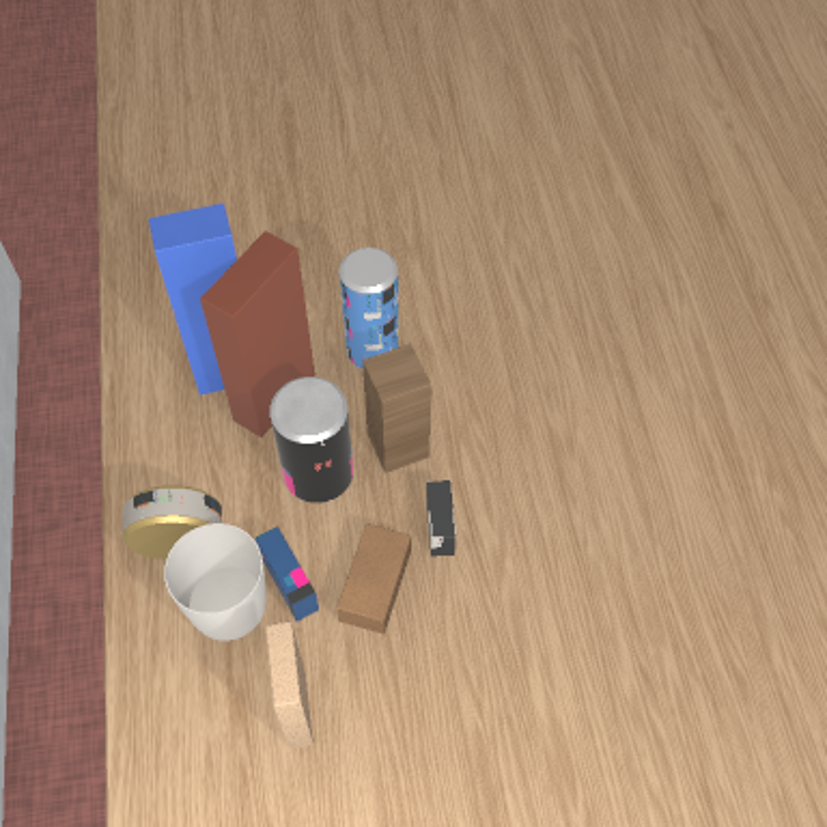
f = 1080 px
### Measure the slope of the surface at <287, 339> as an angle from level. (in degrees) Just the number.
90

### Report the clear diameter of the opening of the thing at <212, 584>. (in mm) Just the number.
78

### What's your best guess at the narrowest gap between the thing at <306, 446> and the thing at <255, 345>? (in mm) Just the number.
35

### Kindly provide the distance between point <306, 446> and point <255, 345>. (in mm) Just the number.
101

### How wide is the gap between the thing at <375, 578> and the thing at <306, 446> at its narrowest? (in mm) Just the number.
48

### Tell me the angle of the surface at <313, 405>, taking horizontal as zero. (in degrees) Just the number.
0

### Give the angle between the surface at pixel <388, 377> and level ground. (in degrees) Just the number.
0

